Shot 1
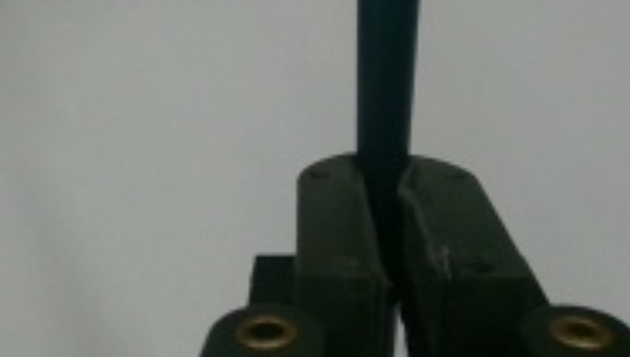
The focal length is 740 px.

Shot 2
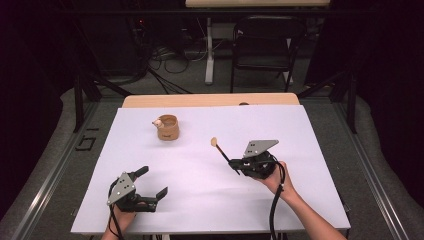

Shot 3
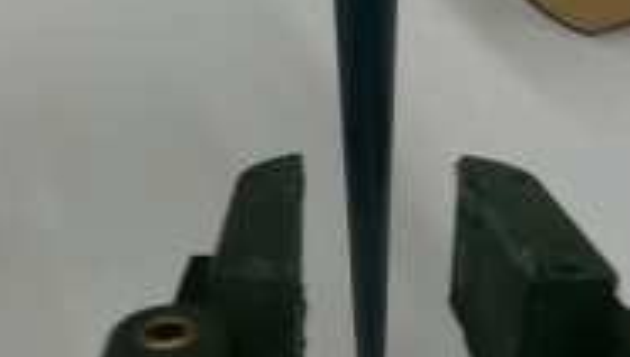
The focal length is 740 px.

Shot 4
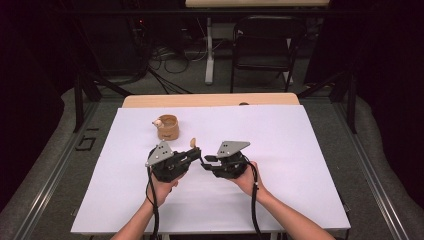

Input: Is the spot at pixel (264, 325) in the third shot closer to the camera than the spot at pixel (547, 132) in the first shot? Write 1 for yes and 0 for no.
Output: 1
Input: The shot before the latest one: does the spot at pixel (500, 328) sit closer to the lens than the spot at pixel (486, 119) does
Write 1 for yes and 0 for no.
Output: 1
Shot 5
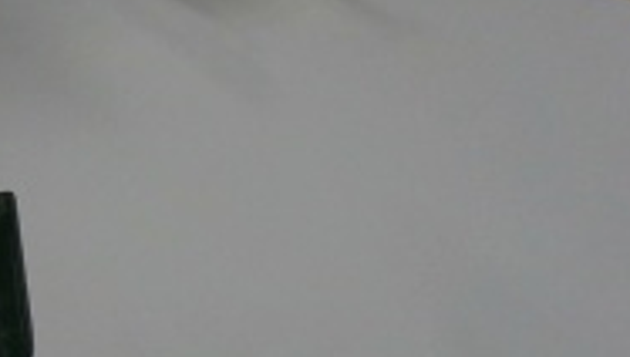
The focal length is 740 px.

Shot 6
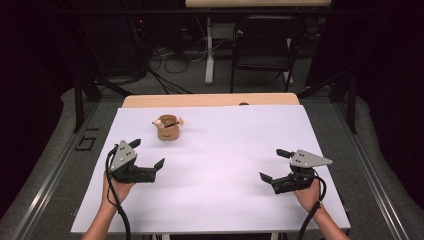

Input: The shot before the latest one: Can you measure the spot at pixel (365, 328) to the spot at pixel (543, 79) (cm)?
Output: 18.1cm.
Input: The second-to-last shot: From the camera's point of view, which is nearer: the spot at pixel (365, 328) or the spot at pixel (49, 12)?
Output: The spot at pixel (365, 328).
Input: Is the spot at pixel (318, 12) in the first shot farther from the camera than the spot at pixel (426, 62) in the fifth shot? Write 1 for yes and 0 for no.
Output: 0
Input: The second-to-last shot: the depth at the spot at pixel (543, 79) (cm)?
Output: 35.2cm.
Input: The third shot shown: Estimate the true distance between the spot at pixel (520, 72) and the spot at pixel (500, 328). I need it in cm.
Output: 19.6cm.
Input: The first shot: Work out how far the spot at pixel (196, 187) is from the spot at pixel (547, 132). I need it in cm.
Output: 11.2cm.
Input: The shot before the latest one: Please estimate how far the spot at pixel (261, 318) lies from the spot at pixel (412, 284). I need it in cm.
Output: 5.2cm.
